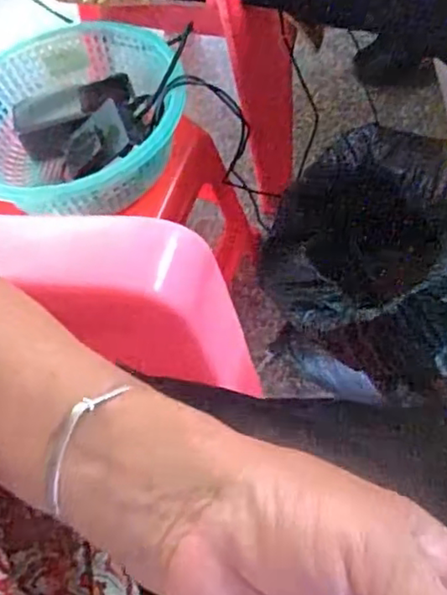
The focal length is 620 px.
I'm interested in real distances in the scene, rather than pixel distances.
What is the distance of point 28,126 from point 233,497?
56.9cm

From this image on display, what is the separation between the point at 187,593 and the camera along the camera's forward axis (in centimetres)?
21.5

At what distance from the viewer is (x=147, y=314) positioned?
330mm

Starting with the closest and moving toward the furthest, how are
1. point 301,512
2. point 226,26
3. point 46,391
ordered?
1. point 301,512
2. point 46,391
3. point 226,26

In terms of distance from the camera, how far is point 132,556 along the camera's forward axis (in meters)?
0.229

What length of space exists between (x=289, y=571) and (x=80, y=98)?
0.595m

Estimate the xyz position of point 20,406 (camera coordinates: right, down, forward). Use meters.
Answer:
(-0.078, 0.040, 0.252)

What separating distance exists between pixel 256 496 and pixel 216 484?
1.7cm

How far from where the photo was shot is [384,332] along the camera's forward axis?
1.967ft

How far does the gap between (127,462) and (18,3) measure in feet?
4.654

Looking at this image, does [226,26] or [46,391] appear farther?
[226,26]

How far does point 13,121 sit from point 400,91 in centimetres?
65.7

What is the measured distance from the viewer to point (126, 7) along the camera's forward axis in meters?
0.733

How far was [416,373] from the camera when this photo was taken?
60.7cm

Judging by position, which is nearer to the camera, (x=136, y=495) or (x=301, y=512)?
(x=301, y=512)

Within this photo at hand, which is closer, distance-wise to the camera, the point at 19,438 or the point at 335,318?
the point at 19,438

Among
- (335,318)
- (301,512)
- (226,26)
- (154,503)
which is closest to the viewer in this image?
(301,512)

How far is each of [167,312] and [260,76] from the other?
1.863 ft

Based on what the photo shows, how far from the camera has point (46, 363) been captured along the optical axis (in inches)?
10.13

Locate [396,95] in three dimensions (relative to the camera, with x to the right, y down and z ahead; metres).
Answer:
(0.298, -0.346, 1.025)

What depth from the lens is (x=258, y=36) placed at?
2.413 feet

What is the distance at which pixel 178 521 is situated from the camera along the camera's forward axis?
0.718 ft

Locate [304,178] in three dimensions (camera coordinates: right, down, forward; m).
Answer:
(0.099, -0.146, 0.750)
